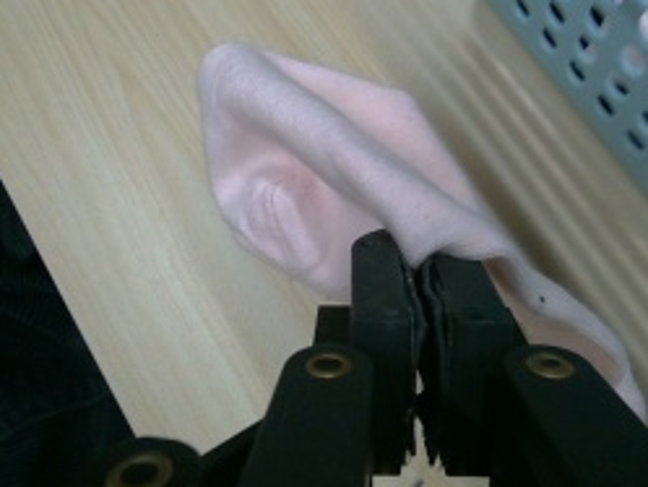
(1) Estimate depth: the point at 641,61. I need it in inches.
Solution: Looks like 5.6 in.
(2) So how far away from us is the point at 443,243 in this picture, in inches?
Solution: Depth: 3.9 in.
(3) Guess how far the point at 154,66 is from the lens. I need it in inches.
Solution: It's about 9.4 in away.
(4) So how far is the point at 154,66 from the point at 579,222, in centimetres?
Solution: It comes to 17.8 cm.
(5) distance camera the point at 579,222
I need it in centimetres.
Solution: The depth is 19.2 cm.
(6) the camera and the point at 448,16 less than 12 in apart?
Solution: Yes.
